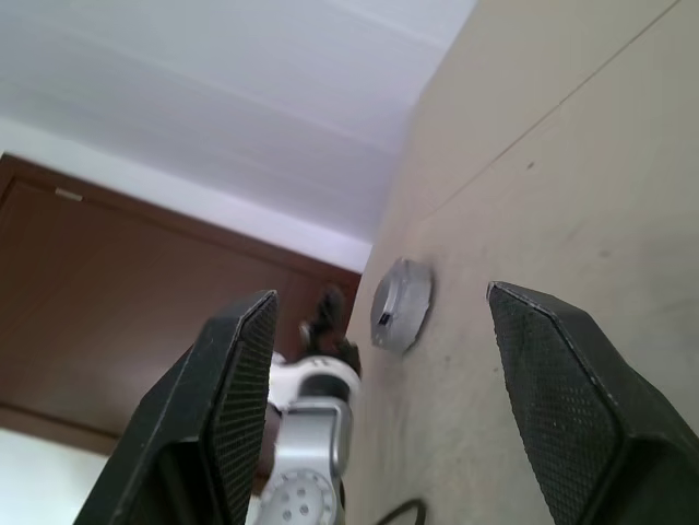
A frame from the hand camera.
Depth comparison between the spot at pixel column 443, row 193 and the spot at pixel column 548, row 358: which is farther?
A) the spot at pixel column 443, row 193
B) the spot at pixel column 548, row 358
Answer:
A
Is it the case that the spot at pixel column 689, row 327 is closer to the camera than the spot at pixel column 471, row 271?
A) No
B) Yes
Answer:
B
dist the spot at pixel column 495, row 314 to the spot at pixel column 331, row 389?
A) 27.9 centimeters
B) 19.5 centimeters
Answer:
A
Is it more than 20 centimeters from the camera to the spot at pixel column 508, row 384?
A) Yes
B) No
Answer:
B
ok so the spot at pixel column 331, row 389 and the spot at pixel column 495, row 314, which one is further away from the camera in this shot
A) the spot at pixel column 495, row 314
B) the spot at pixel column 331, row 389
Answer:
B
